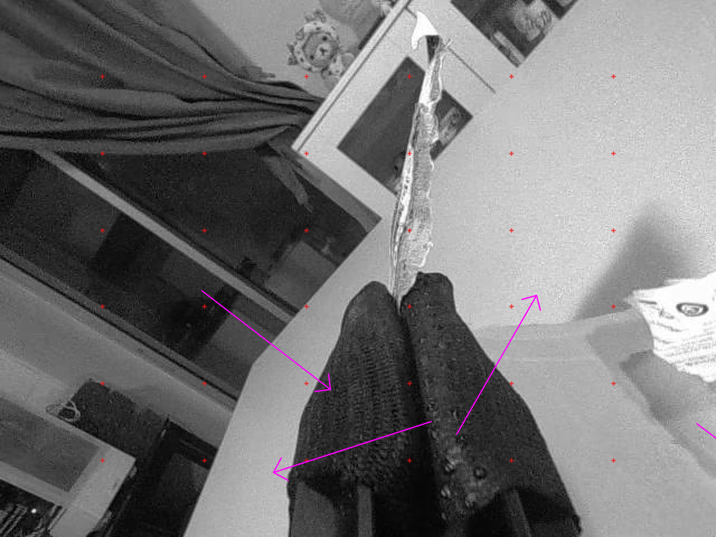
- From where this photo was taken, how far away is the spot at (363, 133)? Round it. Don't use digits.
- Ninety-eight centimetres
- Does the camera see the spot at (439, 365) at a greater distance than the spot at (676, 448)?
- No
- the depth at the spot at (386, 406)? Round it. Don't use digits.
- Six centimetres
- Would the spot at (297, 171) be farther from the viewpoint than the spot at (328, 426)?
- Yes
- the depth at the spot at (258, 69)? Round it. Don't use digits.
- One hundred twenty-three centimetres
